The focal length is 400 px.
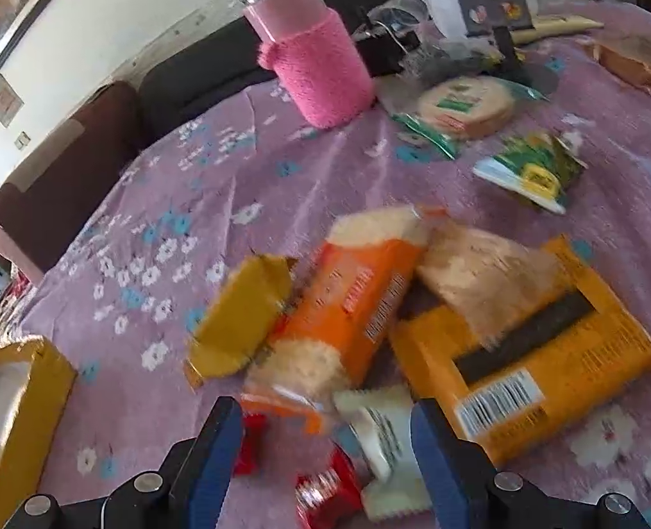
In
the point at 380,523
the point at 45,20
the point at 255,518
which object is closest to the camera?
the point at 380,523

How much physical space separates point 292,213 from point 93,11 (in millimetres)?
1953

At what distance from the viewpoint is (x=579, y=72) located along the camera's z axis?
25.3 centimetres

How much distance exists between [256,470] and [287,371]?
1.99 inches

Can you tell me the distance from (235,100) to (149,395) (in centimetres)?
50.2

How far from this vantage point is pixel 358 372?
6.18 inches

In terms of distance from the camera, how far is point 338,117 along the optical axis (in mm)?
355

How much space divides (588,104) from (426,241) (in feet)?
0.593

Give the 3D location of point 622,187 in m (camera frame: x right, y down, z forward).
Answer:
(0.158, -0.046, 0.165)

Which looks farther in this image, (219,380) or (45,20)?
(45,20)

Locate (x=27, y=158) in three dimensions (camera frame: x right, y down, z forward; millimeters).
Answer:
(-1153, -450, 1178)

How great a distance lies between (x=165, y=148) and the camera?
634mm

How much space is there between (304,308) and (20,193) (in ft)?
4.734

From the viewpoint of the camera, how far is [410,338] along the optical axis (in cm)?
15.9

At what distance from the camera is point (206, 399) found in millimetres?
206

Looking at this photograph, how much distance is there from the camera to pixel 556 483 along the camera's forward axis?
0.105 meters

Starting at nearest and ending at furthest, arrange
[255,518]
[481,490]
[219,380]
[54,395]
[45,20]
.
[481,490] → [255,518] → [219,380] → [54,395] → [45,20]

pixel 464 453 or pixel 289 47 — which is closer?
pixel 464 453

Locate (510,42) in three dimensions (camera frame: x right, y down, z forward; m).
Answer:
(0.160, -0.198, 0.278)

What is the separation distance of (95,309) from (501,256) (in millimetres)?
361

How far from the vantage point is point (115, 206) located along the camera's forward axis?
548 millimetres

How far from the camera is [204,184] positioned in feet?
1.384

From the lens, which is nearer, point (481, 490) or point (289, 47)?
point (481, 490)
